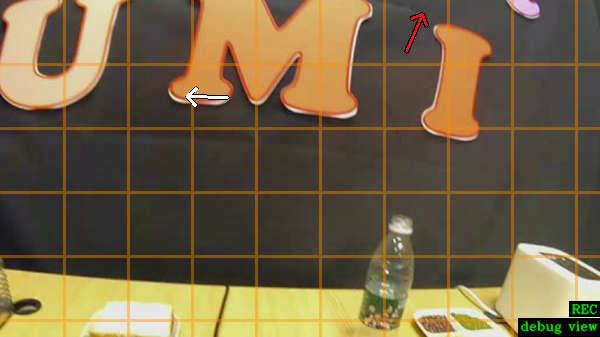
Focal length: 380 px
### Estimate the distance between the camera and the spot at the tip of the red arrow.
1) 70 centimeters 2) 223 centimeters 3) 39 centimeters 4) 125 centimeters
1

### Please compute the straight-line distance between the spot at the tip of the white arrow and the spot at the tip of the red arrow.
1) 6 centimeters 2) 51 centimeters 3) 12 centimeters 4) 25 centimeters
2

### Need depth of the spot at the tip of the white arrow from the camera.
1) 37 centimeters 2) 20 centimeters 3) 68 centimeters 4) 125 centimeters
3

